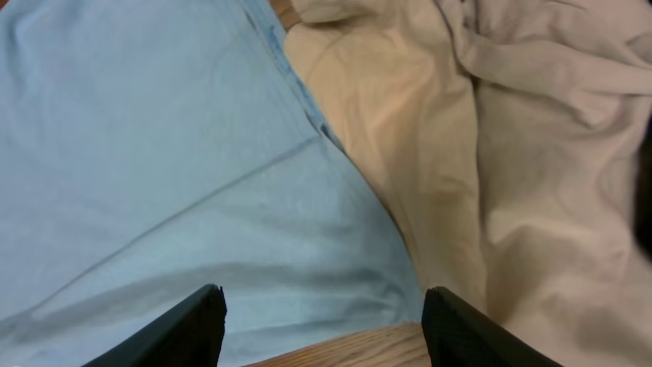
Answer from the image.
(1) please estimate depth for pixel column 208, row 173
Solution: 10.1 in or so.
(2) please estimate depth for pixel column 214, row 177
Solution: 10.1 in or so.
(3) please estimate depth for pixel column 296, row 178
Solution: 9.6 in or so.
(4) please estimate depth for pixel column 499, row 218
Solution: 7.2 in or so.
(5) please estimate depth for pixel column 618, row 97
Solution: 5.6 in or so.
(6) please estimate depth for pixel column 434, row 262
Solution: 7.5 in or so.
